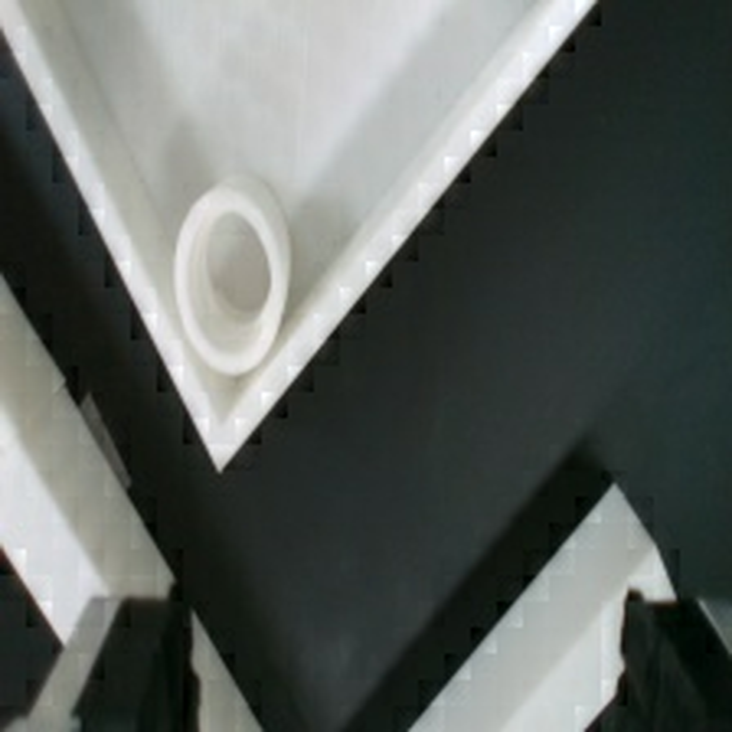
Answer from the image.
- Depth-wise, which is further back, the spot at 116,200 or the spot at 524,302?
= spot at 524,302
- What's the camera's distance to the spot at 217,129? Give it in inches.
= 7.0
- The spot at 566,531 — depth? Give it in inches.
= 8.3
- Where along the depth axis is the spot at 622,508, counting from the camera? Give it in inches.
= 7.8
- Depth estimate for the spot at 508,436, please. Give it in inches.
= 8.0
- How far back from the lens is the spot at 462,171? Give it in inches.
= 7.3
